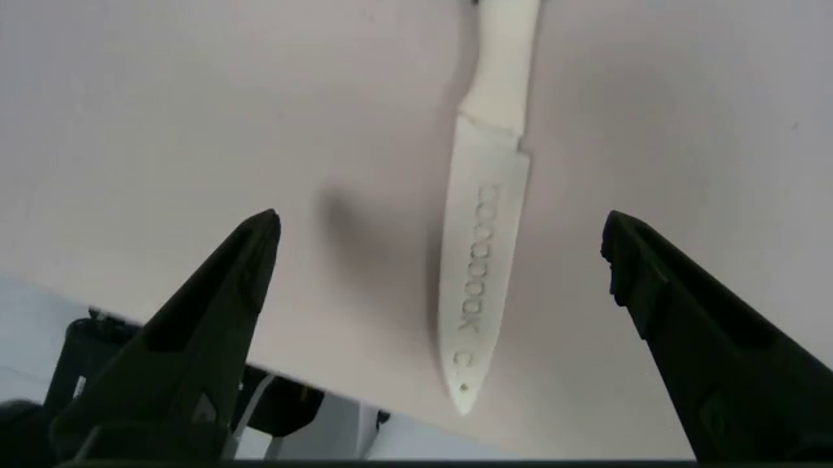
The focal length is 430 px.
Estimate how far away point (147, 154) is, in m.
0.14
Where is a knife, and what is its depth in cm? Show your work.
Location: (490, 167)
Opposite edges: (446, 200), (521, 209)
Apparent size = √((521 − 446)² + (209 − 200)²) = 76 px
Physical size ≈ 2.7 cm
Distance from the camera = focal length × physical size ÷ apparent size = 430 × 2.7 ÷ 76 = 15.3 cm
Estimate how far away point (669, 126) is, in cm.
14.3
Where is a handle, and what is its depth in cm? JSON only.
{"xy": [492, 104], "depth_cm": 13.7}
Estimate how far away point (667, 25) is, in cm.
13.6
